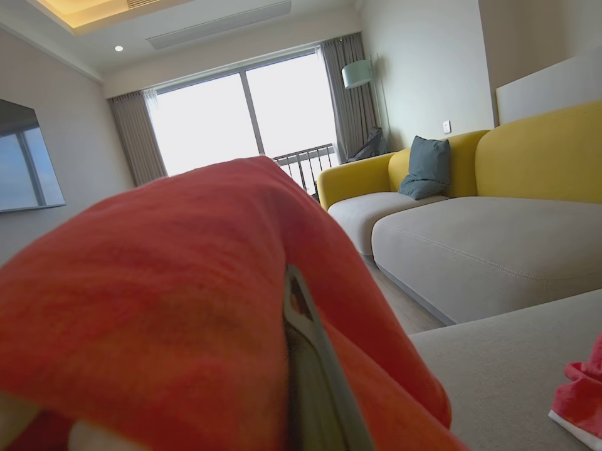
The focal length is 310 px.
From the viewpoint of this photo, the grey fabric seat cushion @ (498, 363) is 0.409 metres away.
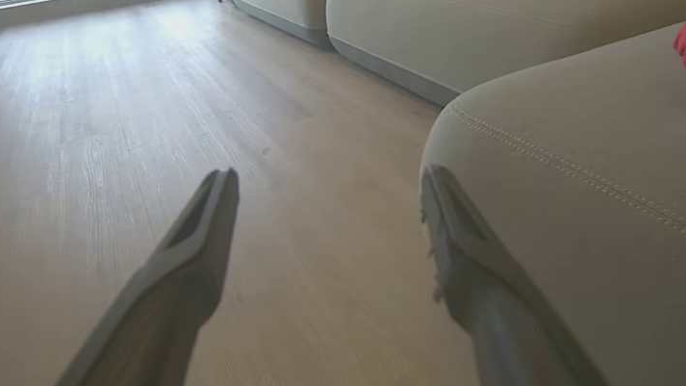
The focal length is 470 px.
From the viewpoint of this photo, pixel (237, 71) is 1.752 metres away.
